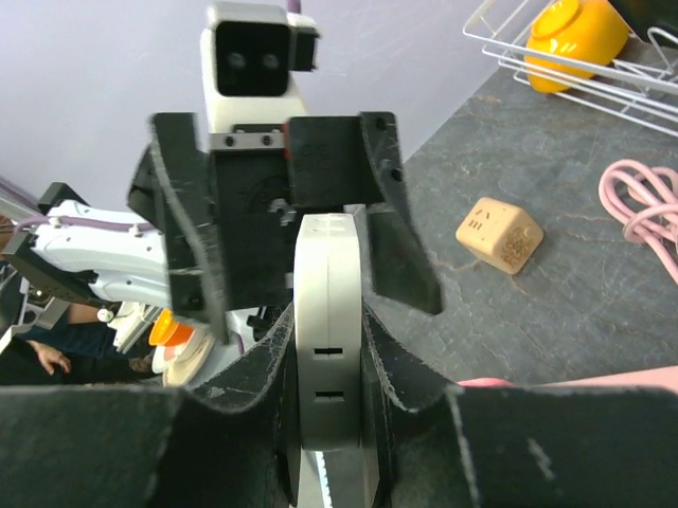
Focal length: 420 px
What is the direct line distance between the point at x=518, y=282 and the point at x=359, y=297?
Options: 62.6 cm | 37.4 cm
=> 37.4 cm
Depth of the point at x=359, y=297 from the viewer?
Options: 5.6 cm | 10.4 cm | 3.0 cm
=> 10.4 cm
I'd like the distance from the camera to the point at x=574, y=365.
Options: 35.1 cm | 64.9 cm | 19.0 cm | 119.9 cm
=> 35.1 cm
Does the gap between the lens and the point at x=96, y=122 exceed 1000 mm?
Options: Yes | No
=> No
